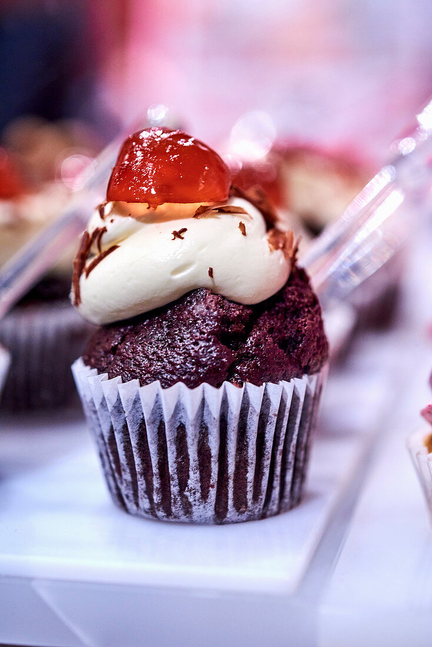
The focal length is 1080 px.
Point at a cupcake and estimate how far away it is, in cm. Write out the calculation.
Position in the image: (194, 338)
Endpoints: (159, 128), (223, 523)
Size in the image = sqrt((223 - 159)^2 + (523 - 128)^2) = 400 px
Actual size: about 8.4 cm
Distance from the camera = focal length * actual size / size in the image = 1080 * 8.4 / 400 = 22.7 cm
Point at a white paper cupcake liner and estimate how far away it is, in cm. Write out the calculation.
Position in the image: (202, 444)
Endpoints: (95, 437), (307, 454)
Size in the image = sqrt((307 - 95)^2 + (454 - 437)^2) = 213 px
Actual size: about 4.5 cm
Distance from the camera = focal length * actual size / size in the image = 1080 * 4.5 / 213 = 22.8 cm
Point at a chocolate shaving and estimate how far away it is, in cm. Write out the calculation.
Position in the image: (79, 266)
Endpoints: (73, 304), (86, 232)
Size in the image = sqrt((86 - 73)^2 + (304 - 232)^2) = 73 px
Actual size: about 1.6 cm
Distance from the camera = focal length * actual size / size in the image = 1080 * 1.6 / 73 = 23.7 cm
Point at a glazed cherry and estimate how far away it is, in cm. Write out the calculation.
Position in the image: (167, 170)
Endpoints: (114, 167), (229, 173)
Size in the image = sqrt((229 - 114)^2 + (173 - 167)^2) = 115 px
Actual size: about 2.4 cm
Distance from the camera = focal length * actual size / size in the image = 1080 * 2.4 / 115 = 22.5 cm
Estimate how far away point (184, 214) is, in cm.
22.8
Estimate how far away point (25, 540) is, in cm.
22.1
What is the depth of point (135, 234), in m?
0.230
